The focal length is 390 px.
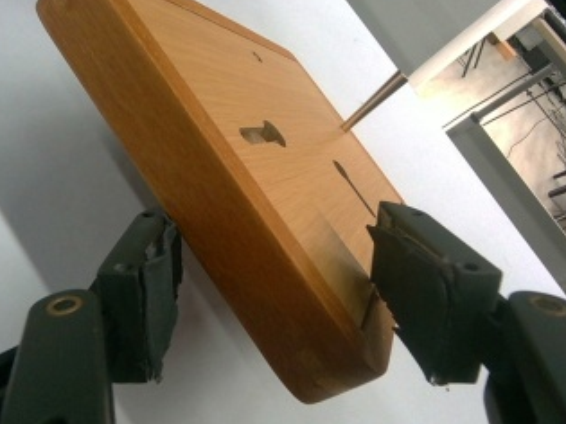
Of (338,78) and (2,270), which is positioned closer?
(2,270)

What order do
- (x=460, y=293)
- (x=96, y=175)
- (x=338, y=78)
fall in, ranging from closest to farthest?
(x=460, y=293), (x=96, y=175), (x=338, y=78)

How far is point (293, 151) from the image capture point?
120 mm

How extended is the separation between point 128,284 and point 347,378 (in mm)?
47

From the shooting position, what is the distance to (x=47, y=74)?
0.469ft

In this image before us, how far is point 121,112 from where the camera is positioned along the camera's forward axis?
0.082 m

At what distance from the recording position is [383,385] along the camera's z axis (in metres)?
0.181

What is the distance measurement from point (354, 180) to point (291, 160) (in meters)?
0.074

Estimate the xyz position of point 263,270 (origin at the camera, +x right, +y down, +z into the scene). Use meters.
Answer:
(-0.004, 0.012, 0.080)

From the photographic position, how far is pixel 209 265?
8.4 cm

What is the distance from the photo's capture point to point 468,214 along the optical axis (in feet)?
1.133

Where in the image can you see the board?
(225, 146)

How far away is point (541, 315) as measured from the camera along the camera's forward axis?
0.210ft

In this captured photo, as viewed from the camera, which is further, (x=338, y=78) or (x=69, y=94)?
(x=338, y=78)

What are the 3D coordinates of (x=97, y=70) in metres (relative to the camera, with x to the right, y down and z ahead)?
(-0.040, -0.031, 0.082)

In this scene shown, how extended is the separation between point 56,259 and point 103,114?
57mm

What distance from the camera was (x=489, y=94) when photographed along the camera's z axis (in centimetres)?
370.3

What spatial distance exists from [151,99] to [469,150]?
1759 mm
